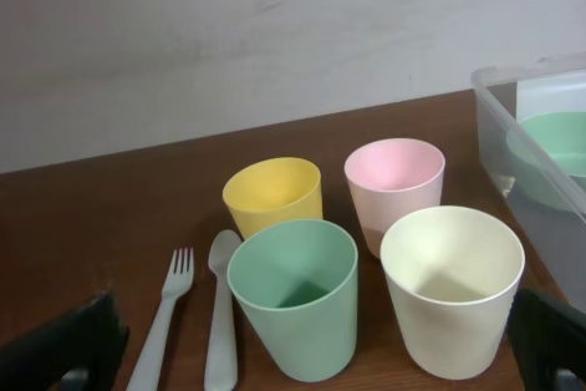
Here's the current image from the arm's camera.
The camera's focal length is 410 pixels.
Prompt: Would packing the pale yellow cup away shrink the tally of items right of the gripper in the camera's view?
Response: no

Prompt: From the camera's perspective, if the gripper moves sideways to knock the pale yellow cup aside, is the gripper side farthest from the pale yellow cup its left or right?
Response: right

